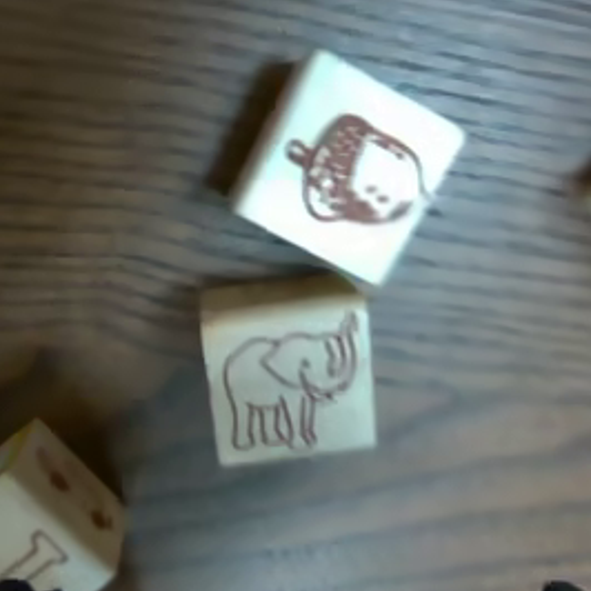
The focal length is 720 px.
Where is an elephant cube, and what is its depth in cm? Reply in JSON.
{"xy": [289, 367], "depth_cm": 13.4}
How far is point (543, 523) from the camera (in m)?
0.186
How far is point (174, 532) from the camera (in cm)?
17.7
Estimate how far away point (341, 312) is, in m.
0.132
